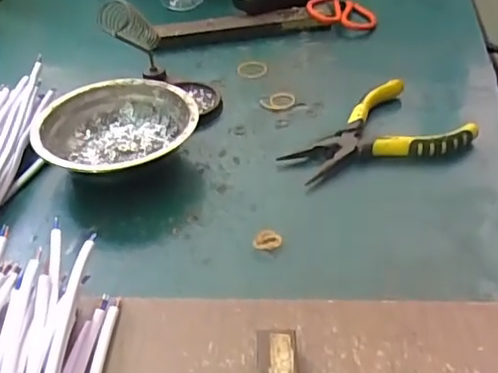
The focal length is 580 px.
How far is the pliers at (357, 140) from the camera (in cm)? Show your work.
Opposite edges: (285, 161), (469, 123)
Real size across the line of sight ≈ 15.0 cm
Apparent size = √((469 − 285)² + (161 − 123)²) = 188 px
Depth = focal length × real size / apparent size = 580 × 15.0 / 188 = 46.3 cm
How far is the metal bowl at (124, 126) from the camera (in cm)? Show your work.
Opposite edges: (30, 143), (197, 105)
Real size across the line of sight ≈ 14.0 cm
Apparent size = √((197 − 30)² + (143 − 105)²) = 171 px
Depth = focal length × real size / apparent size = 580 × 14.0 / 171 = 47.5 cm
